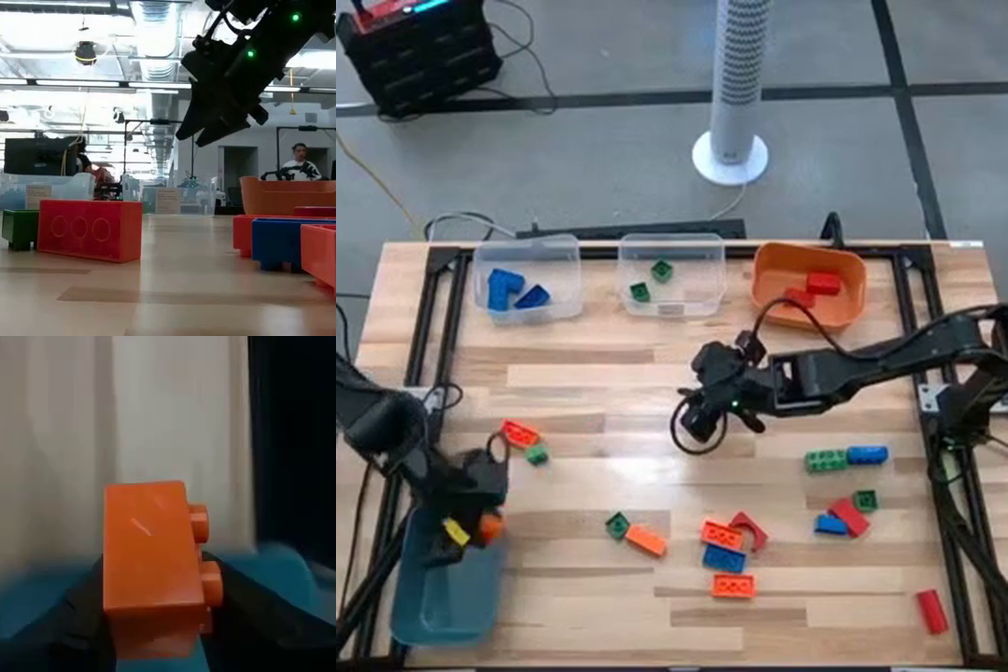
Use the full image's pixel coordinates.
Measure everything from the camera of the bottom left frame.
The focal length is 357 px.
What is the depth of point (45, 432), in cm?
22.5
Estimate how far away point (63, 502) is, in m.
0.23
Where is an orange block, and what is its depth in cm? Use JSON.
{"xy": [151, 565], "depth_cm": 7.7}
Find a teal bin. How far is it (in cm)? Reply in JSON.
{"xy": [283, 581], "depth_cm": 22.0}
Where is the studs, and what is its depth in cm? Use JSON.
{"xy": [199, 522], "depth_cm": 8.7}
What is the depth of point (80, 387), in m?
0.23
